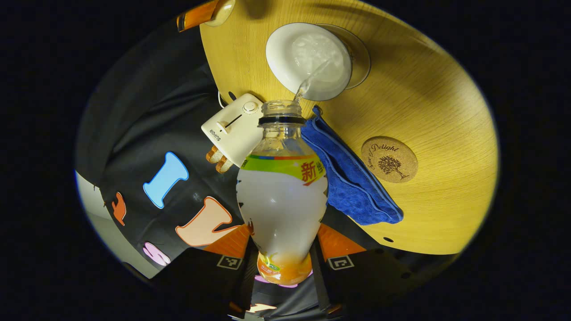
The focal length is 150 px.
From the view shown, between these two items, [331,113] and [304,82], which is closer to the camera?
[304,82]

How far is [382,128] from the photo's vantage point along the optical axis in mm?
157

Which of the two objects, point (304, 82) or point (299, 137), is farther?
point (304, 82)

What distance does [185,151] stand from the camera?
59.9cm

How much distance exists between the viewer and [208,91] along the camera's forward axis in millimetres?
694

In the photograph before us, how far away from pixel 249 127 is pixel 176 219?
651mm

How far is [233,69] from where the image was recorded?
12.26 inches

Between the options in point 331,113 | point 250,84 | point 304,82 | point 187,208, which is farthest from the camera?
point 187,208

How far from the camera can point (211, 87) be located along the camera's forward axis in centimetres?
70.2

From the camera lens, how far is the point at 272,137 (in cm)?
9.9

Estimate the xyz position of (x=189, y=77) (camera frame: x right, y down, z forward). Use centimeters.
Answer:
(-68.9, -68.6, 65.9)

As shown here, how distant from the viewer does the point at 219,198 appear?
590 millimetres

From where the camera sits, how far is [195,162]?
60.7 cm

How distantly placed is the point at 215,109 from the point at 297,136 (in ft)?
2.47

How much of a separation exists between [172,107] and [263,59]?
0.79 metres

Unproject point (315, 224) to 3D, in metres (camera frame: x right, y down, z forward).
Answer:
(0.021, 0.051, 0.094)

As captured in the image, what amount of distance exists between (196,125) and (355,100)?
747 millimetres

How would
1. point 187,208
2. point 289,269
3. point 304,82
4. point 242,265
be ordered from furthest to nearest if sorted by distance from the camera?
point 187,208 → point 304,82 → point 289,269 → point 242,265

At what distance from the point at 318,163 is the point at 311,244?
7.8cm

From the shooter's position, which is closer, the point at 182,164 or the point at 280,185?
the point at 280,185

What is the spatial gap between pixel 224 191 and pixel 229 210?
0.324 feet

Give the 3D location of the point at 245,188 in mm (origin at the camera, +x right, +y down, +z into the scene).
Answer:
(-27, 19, 89)

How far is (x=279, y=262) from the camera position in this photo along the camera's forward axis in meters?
0.10
